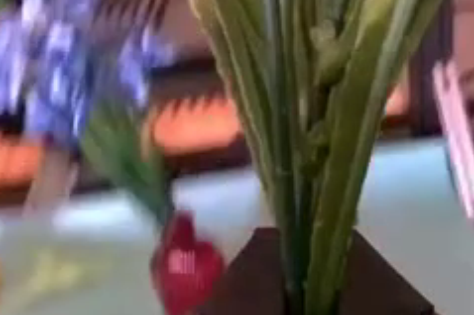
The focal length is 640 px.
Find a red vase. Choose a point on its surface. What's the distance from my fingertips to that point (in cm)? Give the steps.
Where the fingertips would meet: at (293, 256), depth ~ 11.0 cm
Red vase: at (185, 266), depth ~ 48.2 cm
Ahead = object depth - fingertip depth = 48.2 - 11.0 = 37.2 cm
Right of the fingertips ~ -4.6 cm
Down from the fingertips ~ 7.2 cm
Distance = sqrt(ahead**2 + right**2 + down**2) = sqrt(37.2**2 + (-4.6)**2 + 7.2**2) = 38.2 cm
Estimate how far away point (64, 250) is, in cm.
64.0
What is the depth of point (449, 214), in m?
0.599
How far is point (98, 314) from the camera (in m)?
0.573
